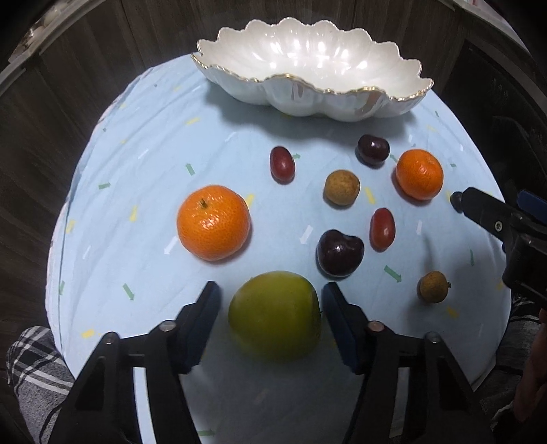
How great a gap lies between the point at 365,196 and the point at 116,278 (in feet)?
0.69

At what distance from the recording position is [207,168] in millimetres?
168

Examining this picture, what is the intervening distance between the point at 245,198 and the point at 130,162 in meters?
0.14

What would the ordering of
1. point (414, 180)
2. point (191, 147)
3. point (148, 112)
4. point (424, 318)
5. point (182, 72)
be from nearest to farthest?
point (424, 318) < point (414, 180) < point (191, 147) < point (148, 112) < point (182, 72)

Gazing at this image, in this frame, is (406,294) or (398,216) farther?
(398,216)

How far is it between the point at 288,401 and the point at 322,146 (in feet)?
0.67

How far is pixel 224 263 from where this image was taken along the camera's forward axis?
0.446 ft

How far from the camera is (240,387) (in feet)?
0.34

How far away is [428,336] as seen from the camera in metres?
0.06

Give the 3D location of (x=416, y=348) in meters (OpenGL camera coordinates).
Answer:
(0.059, -0.048, -0.061)

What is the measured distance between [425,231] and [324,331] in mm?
115

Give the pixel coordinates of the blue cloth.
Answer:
(153,136)

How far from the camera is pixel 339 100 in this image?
0.429ft

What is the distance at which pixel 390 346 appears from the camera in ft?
0.20

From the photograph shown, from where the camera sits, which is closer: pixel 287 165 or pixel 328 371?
pixel 328 371

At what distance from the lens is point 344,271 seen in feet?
0.39

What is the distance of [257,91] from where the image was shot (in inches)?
5.71

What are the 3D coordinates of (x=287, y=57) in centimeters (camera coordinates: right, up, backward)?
(2.6, 27.4, -24.4)
